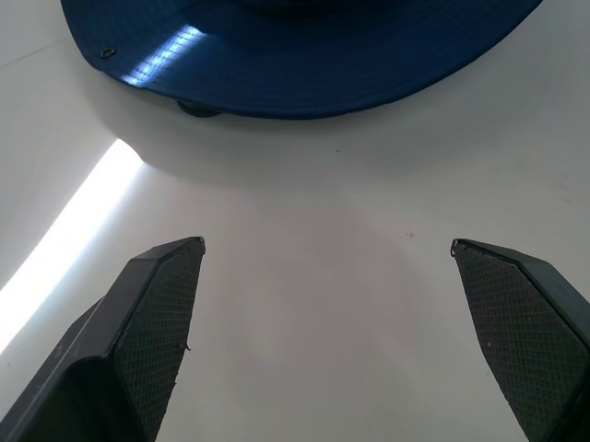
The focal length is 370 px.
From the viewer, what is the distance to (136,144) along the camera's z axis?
0.229m

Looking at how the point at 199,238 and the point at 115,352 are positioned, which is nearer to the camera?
the point at 115,352

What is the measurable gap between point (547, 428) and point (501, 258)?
3.4 cm

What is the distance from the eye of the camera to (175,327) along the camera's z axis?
7.8 cm

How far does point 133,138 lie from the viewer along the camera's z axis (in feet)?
0.759

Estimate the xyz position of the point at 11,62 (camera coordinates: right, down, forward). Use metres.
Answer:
(-0.224, -0.128, 0.284)

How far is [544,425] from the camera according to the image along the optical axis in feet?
0.214

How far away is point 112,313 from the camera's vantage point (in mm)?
63

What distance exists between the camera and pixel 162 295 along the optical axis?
7.3 centimetres

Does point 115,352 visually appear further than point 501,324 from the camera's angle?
No

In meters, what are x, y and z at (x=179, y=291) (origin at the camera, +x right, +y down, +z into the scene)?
(-0.026, 0.016, 0.082)

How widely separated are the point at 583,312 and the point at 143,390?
0.260ft

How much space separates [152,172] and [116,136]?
0.145 feet

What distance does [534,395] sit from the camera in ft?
0.223

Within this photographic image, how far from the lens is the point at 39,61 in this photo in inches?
10.94

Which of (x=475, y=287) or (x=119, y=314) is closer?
(x=119, y=314)

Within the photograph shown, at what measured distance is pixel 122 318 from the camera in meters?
0.061

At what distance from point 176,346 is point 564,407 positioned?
7.4 centimetres

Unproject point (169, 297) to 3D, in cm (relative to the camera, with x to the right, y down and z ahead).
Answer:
(-2.6, 1.6, 7.6)

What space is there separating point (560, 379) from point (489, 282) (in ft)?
0.086

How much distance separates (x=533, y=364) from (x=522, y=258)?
22 millimetres
